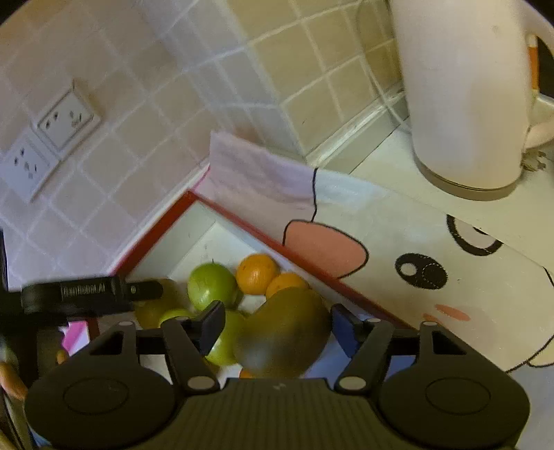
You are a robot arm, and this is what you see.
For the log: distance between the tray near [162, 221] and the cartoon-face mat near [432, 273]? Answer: 300 millimetres.
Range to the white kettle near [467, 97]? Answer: 156 millimetres.
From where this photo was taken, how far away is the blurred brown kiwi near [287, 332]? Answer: 119 millimetres.
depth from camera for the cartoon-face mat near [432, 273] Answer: 187 millimetres.
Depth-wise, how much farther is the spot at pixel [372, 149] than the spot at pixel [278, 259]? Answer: 110 millimetres.
